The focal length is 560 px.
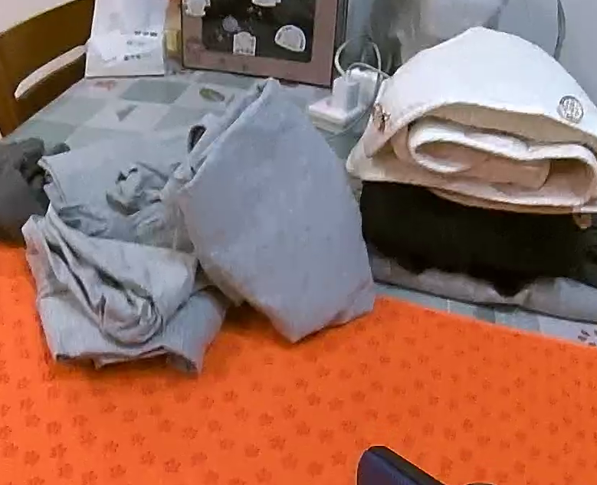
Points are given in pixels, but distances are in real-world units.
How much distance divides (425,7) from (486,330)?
1.567 feet

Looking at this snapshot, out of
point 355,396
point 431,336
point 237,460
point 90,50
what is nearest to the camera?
point 237,460

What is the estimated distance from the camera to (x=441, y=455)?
0.39 metres

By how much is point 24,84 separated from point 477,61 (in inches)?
28.96

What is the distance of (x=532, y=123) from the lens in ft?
1.40

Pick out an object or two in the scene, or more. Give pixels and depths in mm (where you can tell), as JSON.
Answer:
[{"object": "orange mat", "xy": [174, 436], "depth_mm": 372}, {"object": "crumpled light grey garment", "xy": [189, 252]}, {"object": "cream roll", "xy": [496, 145], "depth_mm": 438}]

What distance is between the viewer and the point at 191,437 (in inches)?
14.73

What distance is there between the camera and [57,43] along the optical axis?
36.39 inches

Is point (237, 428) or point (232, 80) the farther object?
point (232, 80)

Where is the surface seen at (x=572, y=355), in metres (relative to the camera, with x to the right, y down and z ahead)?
(0.263, 0.095, 0.489)

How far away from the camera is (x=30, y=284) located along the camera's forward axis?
0.48 meters

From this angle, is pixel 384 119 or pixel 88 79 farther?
pixel 88 79

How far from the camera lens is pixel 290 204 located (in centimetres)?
44.0

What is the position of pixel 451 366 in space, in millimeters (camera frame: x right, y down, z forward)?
(130, 99, 460)

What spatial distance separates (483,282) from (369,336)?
128mm

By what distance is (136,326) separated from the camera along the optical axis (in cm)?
37.9

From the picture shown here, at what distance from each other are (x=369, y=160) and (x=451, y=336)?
168 mm

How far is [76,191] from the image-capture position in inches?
20.72
